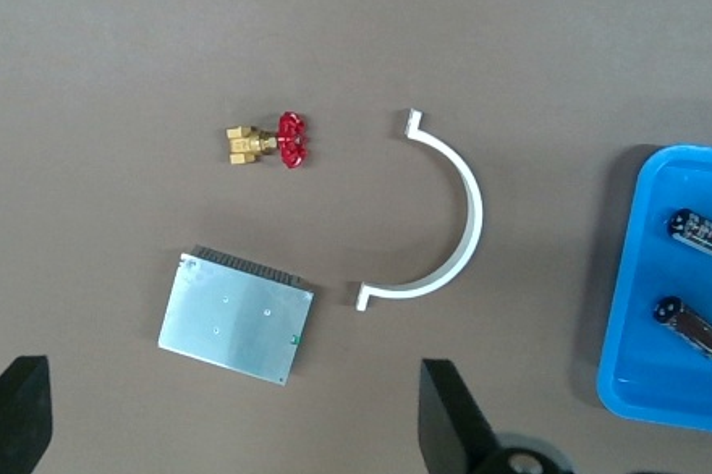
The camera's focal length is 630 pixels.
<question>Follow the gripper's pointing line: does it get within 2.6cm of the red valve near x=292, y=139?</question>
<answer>no</answer>
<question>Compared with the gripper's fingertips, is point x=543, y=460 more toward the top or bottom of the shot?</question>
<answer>Point x=543, y=460 is nearer the bottom of the shot than the gripper's fingertips.</answer>
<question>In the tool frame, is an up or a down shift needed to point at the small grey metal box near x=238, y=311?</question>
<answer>It's down in the gripper's frame.</answer>
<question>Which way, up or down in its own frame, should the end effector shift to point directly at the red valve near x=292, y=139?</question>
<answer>Go up.</answer>
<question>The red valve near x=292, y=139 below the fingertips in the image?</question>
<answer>No.</answer>
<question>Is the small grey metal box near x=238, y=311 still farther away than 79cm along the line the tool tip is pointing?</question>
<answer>no</answer>
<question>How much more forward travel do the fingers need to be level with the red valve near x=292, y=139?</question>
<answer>405mm in the pointing direction.</answer>
